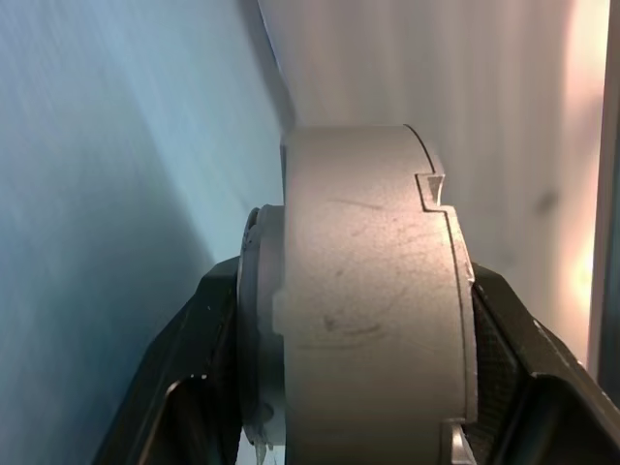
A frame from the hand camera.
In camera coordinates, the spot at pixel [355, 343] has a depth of 0.062 metres.
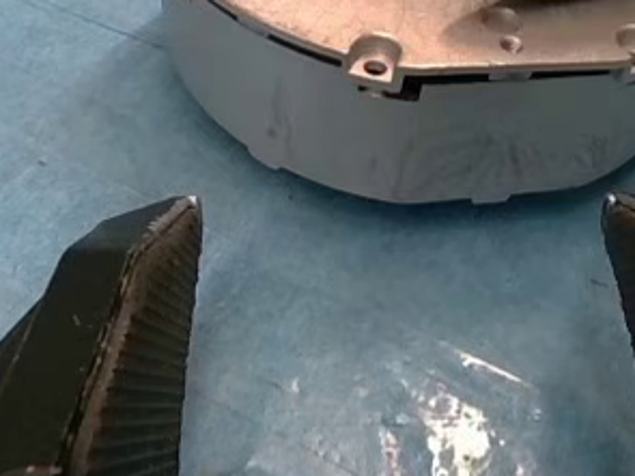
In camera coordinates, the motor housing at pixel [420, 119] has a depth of 0.112 metres.
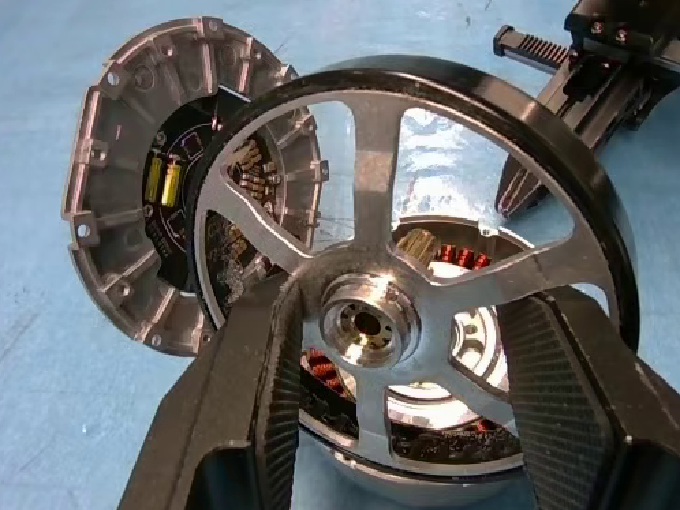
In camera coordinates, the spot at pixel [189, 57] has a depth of 0.135 metres.
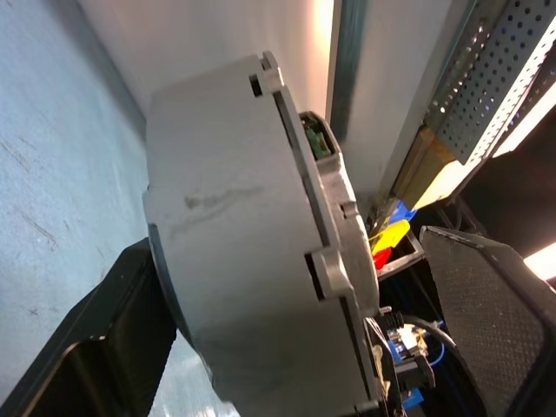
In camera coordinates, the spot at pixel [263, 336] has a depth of 0.068 metres.
